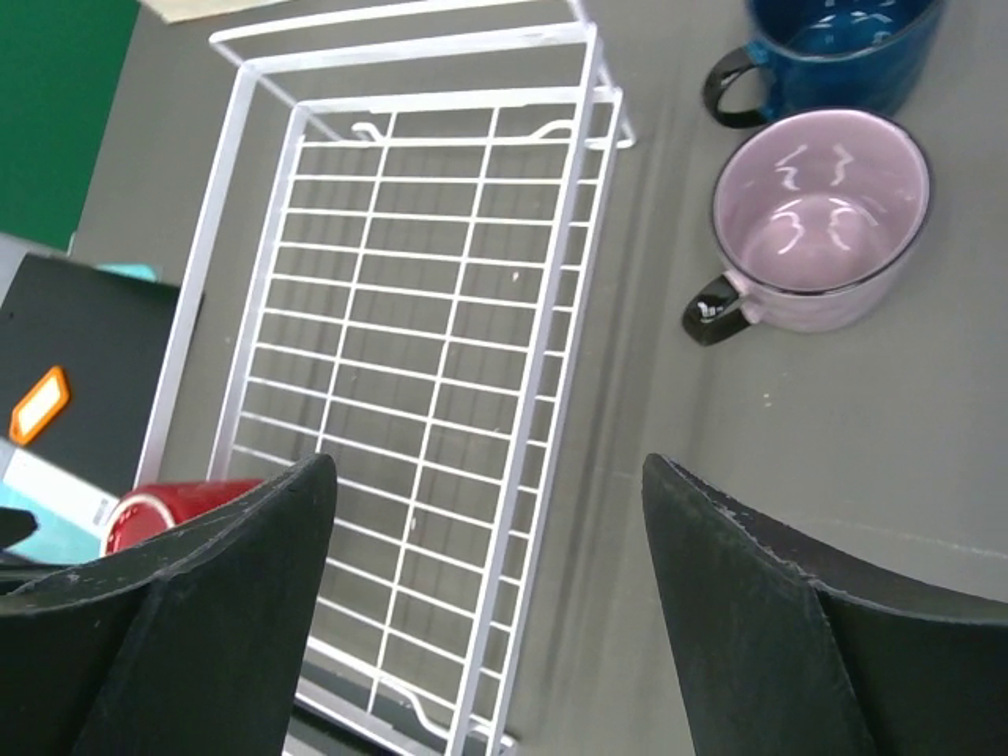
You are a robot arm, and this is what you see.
Query: If a robot told to pick up whichever of the mauve cup at (821, 203) or the red cup at (155, 507) is on the left grabbed the wrong one, which did it grab?
Result: The mauve cup.
Query: Numbering the items starting from the image's right edge, which gets number 1, the dark blue cup at (887, 43) or the red cup at (155, 507)?
Result: The dark blue cup.
Query: Moving sideways at a steady speed, the dark blue cup at (887, 43) would exit the picture quickest by heading which way, left or right?
Result: Right.
Query: Sliding the camera sideways to get the mauve cup at (821, 203) out of the shot quickest, which way should it move, right or left?
Result: Left.
